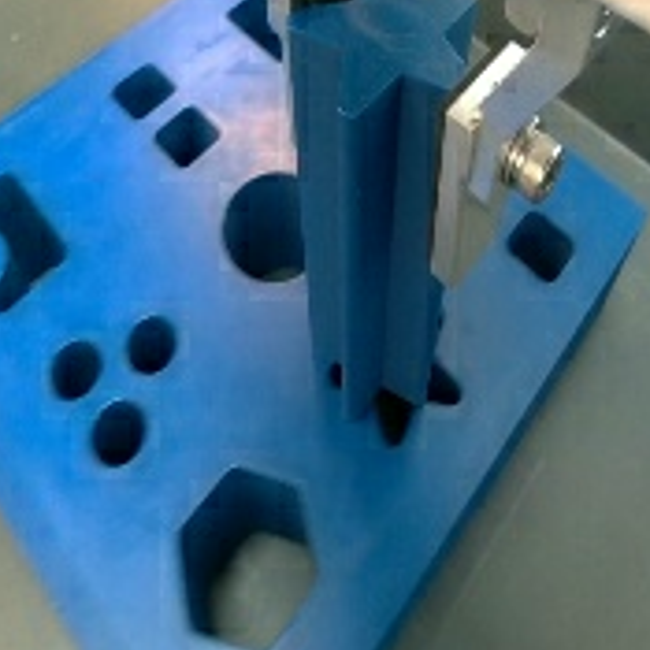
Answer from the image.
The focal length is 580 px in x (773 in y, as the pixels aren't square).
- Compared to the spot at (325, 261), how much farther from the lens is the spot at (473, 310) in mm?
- 63 mm
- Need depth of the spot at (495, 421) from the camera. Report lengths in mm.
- 194 mm
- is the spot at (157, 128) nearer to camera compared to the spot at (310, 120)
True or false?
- false
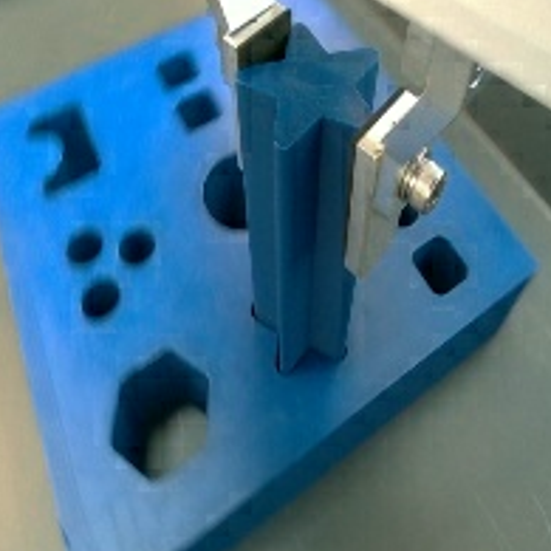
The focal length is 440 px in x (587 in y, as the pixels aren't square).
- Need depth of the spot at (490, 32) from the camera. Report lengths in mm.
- 73 mm
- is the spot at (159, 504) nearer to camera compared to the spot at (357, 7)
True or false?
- true
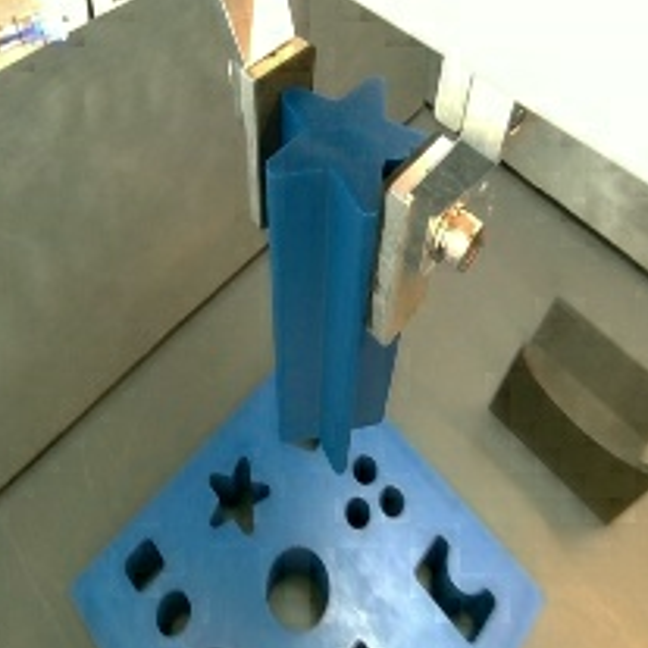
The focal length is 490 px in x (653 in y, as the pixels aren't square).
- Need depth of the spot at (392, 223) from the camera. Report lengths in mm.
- 111 mm
